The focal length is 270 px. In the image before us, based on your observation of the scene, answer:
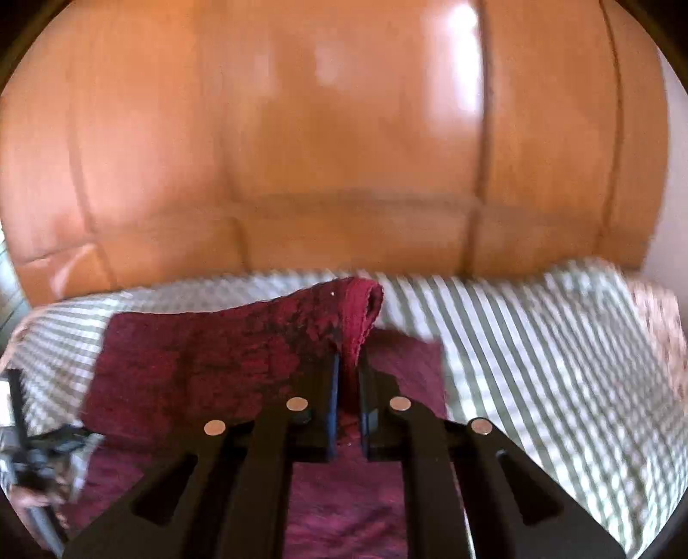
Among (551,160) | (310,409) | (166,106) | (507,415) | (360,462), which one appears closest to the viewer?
(310,409)

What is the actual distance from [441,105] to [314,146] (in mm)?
210

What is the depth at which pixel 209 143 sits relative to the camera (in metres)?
0.334

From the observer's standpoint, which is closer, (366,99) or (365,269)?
(366,99)

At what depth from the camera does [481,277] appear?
468mm

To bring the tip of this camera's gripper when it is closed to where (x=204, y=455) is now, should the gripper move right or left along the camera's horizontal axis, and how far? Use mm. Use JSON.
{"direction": "left", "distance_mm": 36}

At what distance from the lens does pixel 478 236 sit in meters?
0.428

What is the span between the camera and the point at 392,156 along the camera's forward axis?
14.31 inches

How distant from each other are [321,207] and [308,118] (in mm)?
143

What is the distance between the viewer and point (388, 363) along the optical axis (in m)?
0.250

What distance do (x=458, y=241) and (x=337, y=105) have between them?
0.301 meters

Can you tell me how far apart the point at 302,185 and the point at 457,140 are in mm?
257

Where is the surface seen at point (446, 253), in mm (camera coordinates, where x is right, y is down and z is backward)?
(176, -60, -445)

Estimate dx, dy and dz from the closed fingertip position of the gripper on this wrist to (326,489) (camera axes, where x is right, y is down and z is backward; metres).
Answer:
(-0.016, 0.112, -0.023)

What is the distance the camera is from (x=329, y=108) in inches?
12.71

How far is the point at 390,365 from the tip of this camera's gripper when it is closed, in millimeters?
133

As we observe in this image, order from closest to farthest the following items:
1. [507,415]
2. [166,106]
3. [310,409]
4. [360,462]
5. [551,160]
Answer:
[310,409] < [360,462] < [507,415] < [166,106] < [551,160]

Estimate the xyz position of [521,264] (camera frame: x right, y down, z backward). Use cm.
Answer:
(35.5, -4.6, -45.5)

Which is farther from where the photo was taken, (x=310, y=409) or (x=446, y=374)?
(x=446, y=374)

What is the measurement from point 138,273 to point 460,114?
683mm

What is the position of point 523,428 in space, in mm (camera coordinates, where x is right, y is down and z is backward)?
(193, 154, -213)

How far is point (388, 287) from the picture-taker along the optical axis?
0.391 m

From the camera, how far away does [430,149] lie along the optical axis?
35.7cm

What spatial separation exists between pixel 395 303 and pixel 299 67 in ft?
1.247

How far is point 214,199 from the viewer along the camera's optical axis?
382 mm

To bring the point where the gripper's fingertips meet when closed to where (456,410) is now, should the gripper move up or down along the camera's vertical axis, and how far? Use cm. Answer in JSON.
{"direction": "down", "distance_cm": 9.3}

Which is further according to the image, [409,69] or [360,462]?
[409,69]
